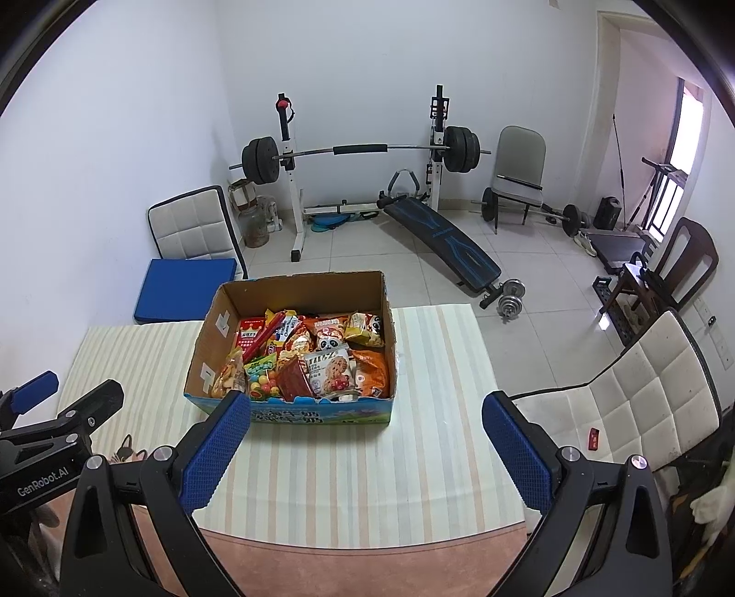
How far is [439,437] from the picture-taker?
443 millimetres

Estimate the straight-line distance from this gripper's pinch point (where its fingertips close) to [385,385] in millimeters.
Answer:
329

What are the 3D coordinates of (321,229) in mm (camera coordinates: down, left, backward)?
(-666, 331, -2221)

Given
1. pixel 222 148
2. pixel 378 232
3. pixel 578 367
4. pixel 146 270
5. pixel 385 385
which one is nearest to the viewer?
pixel 385 385

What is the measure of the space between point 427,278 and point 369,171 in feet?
3.293

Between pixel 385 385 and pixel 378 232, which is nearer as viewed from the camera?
pixel 385 385

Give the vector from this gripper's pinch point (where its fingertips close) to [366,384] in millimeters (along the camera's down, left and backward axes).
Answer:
(82, -5, -324)

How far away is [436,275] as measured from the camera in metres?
1.818

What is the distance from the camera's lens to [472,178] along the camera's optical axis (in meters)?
2.175

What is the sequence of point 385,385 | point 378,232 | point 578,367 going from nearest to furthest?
point 385,385
point 578,367
point 378,232

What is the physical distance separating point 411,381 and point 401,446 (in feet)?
0.416

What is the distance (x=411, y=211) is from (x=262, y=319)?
5.492ft

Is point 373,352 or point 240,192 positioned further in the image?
point 240,192

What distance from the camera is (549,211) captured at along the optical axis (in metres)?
2.351

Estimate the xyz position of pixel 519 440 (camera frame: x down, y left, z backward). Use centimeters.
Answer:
(4.4, -5.4, -7.9)

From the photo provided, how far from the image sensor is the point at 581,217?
2.156 metres

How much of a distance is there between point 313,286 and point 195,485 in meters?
0.516

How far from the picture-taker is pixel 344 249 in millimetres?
2043

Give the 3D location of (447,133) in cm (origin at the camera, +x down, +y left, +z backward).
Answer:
(-120.3, -57.6, -158.4)

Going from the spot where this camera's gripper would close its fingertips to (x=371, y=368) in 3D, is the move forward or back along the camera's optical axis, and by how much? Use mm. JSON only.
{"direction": "forward", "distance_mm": 332}

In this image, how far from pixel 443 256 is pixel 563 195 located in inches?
72.55

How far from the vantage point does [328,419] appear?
448 millimetres

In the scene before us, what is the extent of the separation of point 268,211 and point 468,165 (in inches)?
62.36

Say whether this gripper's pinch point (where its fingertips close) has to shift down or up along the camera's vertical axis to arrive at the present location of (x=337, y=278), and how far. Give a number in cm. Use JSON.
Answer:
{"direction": "up", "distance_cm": 10.2}

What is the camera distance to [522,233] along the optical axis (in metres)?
2.170

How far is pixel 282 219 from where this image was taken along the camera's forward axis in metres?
2.344

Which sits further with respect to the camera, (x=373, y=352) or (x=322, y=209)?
(x=322, y=209)
